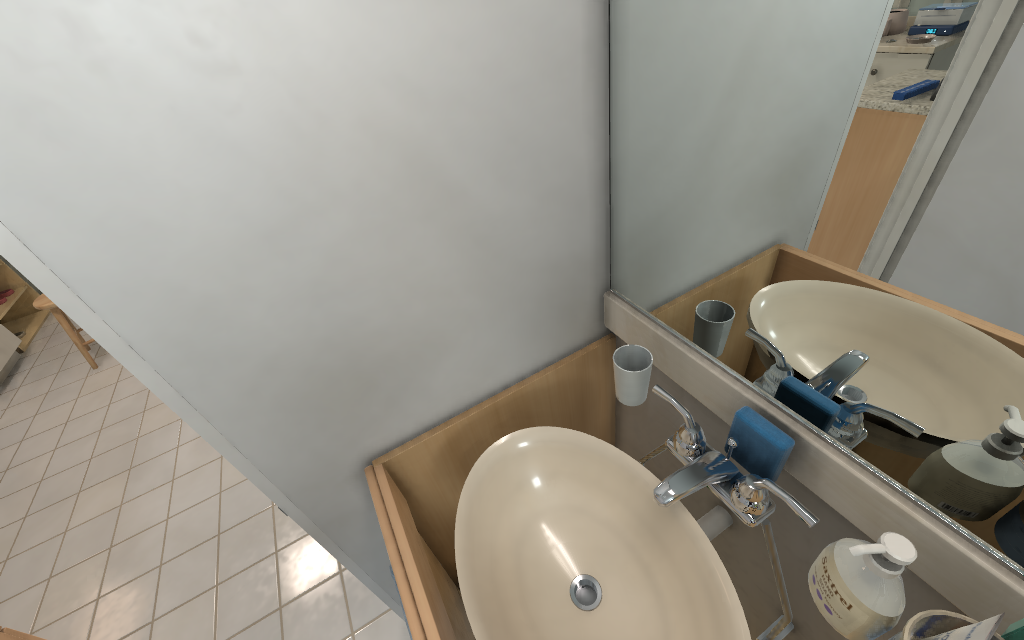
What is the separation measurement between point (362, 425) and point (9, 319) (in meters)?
4.483

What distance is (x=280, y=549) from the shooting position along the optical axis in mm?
1510

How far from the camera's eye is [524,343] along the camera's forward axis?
31.54 inches

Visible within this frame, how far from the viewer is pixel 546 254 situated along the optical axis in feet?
2.340

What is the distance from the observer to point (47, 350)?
2.845 metres

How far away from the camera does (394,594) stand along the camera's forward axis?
1.041m

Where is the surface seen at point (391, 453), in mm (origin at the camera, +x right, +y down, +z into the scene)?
(-223, 247, 760)

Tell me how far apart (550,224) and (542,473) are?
43.6 centimetres

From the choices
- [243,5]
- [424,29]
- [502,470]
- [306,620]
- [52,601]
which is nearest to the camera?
[243,5]

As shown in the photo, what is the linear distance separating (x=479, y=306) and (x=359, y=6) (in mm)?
421

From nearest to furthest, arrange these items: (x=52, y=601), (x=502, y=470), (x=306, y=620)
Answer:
(x=502, y=470) → (x=306, y=620) → (x=52, y=601)

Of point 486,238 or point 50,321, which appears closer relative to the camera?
point 486,238

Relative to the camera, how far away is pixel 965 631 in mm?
338

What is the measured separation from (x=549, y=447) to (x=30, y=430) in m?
3.103

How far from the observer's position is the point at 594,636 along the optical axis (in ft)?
1.945

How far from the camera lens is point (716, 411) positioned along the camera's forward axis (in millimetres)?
675

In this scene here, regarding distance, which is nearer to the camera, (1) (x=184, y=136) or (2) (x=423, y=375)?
(1) (x=184, y=136)

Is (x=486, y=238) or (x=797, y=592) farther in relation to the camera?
(x=797, y=592)

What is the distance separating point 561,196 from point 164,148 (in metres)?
0.498

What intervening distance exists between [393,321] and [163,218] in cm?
29.3

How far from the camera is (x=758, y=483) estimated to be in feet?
1.697

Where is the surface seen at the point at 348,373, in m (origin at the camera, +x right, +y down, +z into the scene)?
(-0.255, 0.083, 0.641)

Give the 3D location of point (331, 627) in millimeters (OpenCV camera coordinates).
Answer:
(-568, 967, 1292)
